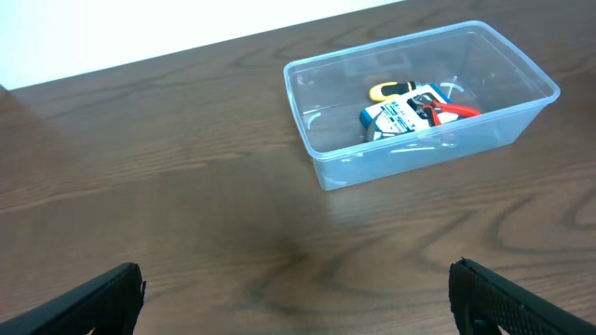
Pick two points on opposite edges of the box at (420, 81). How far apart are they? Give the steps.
Real span ≈ 19.7 cm
Opposite edges: (409, 35), (440, 161)
Span in the image = √((440 - 409)² + (161 - 35)²) = 130 px
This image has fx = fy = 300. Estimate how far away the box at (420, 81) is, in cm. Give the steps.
Distance = focal length × real span / span in the image = 300 × 19.7 / 130 = 45.5 cm
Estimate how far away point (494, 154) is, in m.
0.44
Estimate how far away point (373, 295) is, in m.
0.35
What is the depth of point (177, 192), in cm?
46.1
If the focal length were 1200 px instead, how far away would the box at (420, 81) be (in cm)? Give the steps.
Distance = focal length × real span / span in the image = 1200 × 19.7 / 130 = 181.8 cm
